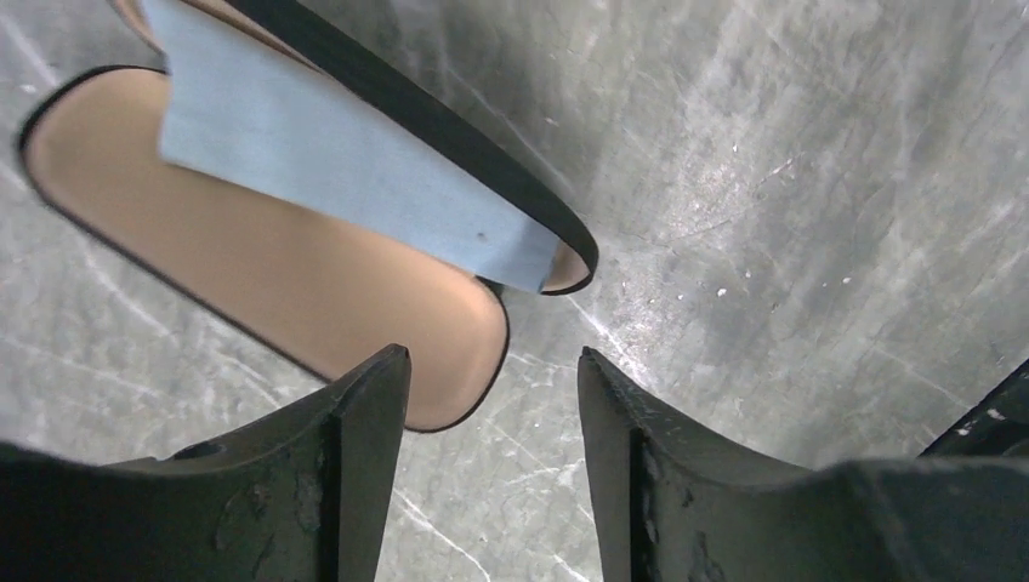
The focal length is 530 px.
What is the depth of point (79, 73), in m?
0.18
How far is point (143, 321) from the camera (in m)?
0.22
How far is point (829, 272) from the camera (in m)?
0.19
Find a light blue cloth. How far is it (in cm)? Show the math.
Position in the image: (269, 115)
Edge pixels: (173, 80), (547, 275)
Span in pixels = √((547 − 173)² + (275 − 80)²) = 422 px
Actual span ≈ 14.1 cm
Depth = focal length × actual span / span in pixels = 530 × 14.1 / 422 = 17.7 cm
